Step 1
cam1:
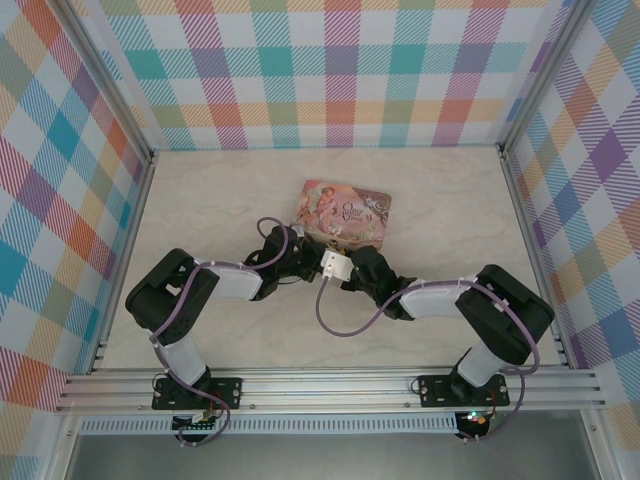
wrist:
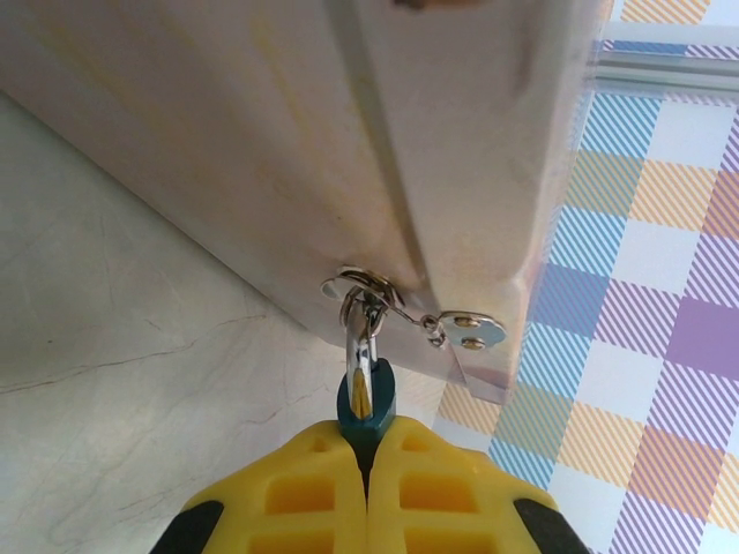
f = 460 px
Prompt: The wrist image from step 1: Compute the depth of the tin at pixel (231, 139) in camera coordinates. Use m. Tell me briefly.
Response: 0.066 m or so.

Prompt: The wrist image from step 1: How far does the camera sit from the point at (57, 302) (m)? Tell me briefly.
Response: The point at (57, 302) sits about 0.097 m away.

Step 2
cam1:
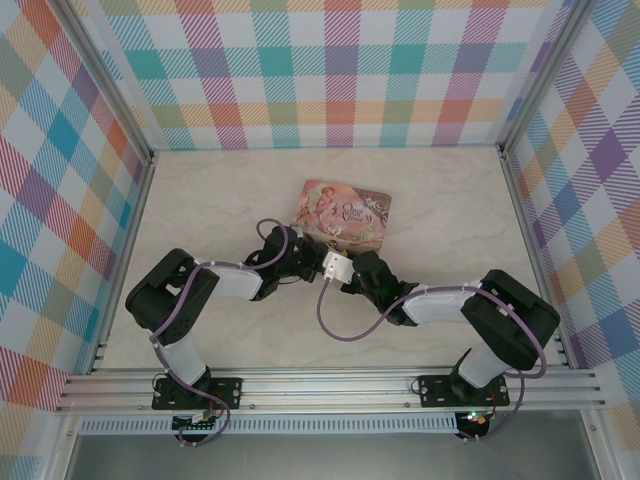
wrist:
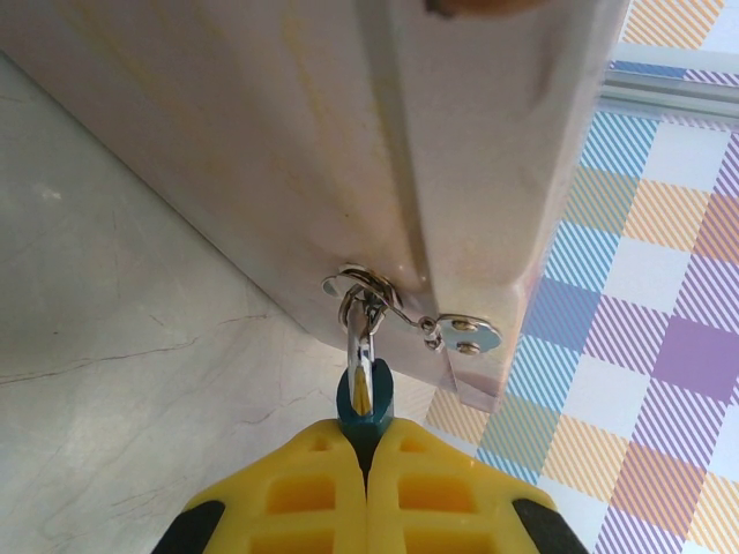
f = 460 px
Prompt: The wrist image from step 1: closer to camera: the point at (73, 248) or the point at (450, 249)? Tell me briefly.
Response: The point at (450, 249) sits closer.

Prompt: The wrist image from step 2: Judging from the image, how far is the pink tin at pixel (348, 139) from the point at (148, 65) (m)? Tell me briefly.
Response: I get 0.031 m.

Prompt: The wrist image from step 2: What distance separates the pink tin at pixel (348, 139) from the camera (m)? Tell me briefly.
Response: I'd say 0.059 m.

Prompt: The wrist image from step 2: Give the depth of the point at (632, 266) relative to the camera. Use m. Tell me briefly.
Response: Roughly 0.624 m.

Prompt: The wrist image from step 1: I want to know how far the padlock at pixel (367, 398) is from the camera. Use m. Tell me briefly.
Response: Maybe 0.085 m.

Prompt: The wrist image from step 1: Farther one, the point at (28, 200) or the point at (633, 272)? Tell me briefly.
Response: I think the point at (633, 272).

